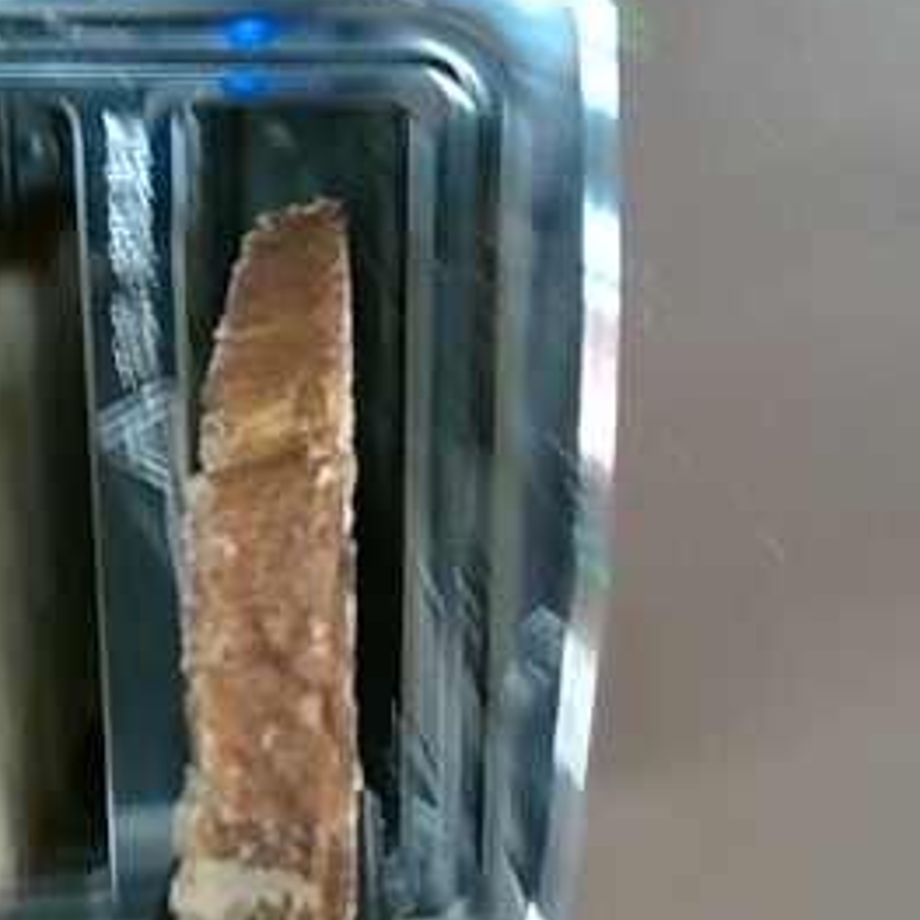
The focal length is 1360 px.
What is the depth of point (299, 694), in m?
0.118
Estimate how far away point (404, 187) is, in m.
0.210
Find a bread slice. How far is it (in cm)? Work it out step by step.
Position in the image: (278, 592)
Endpoints: (186, 687), (354, 694)
Size in the image = sqrt((354 - 186)^2 + (694 - 687)^2) = 168 px
Real size: about 1.5 cm
Depth = focal length * real size / size in the image = 1360 * 1.5 / 168 = 12.1 cm
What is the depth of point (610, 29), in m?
0.204
